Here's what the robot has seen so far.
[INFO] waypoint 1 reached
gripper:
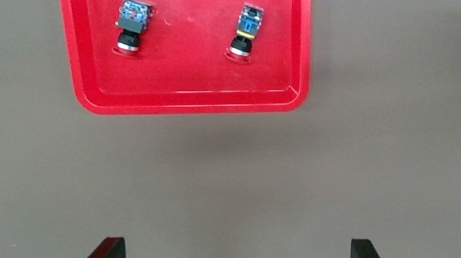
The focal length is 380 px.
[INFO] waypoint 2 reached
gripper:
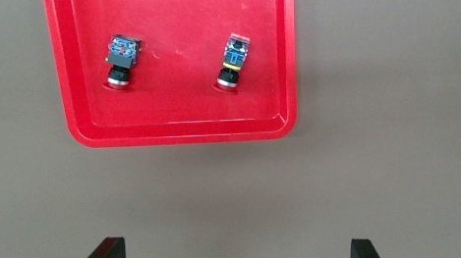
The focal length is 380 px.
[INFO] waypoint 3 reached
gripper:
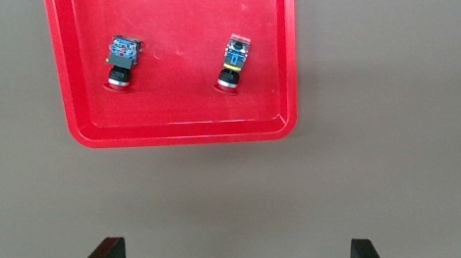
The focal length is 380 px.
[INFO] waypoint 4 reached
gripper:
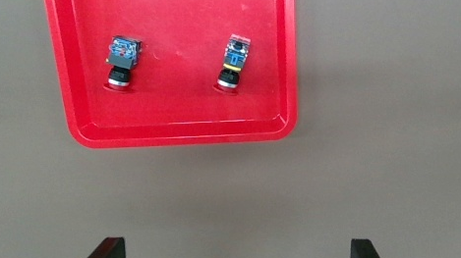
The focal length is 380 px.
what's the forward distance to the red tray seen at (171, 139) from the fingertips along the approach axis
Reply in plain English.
Approximately 392 millimeters.
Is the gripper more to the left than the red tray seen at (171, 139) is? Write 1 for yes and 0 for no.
0
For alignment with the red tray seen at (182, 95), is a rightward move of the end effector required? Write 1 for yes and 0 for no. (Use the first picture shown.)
0
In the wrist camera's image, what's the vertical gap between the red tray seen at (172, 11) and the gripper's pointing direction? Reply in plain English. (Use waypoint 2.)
It's 159 millimeters up.
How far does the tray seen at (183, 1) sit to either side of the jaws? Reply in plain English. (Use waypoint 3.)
About 102 millimeters left.
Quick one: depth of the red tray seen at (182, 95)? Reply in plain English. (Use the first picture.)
Approximately 562 millimeters.
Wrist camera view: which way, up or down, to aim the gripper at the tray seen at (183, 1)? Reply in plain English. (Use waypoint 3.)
The gripper should go up.
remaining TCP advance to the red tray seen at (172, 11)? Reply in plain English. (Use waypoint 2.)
Approx. 385 millimeters.
